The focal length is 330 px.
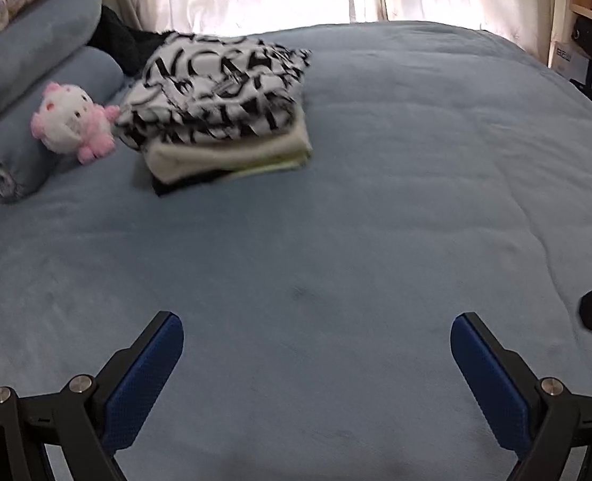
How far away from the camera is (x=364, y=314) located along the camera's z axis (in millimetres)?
337

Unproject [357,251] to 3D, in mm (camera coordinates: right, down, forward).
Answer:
(75, 14, 393)

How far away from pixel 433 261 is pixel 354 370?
16.5cm

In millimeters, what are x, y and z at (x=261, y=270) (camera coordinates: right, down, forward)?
(-41, 36, 390)

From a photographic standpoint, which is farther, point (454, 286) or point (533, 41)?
point (533, 41)

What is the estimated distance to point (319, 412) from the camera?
27.1 cm

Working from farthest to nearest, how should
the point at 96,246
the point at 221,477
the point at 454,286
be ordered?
the point at 96,246
the point at 454,286
the point at 221,477

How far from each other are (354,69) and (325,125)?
27.7 centimetres

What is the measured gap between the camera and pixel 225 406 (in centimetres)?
27.8

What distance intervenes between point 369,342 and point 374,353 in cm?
1.3

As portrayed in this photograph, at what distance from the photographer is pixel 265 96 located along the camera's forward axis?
1.289 ft

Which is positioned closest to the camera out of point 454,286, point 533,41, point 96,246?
point 454,286

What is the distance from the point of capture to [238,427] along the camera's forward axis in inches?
10.29

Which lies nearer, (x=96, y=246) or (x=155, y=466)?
(x=155, y=466)

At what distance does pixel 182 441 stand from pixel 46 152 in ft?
2.13

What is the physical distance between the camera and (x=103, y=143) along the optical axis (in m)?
0.58

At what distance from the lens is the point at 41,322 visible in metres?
0.36

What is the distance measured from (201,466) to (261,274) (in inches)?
8.93

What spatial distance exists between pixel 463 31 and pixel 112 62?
1249 mm

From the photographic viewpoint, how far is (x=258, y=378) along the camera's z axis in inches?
11.70

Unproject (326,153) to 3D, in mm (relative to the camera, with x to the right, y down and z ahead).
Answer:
(49, -141, 516)

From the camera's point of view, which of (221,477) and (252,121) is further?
(252,121)

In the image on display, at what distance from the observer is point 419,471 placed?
0.21 m
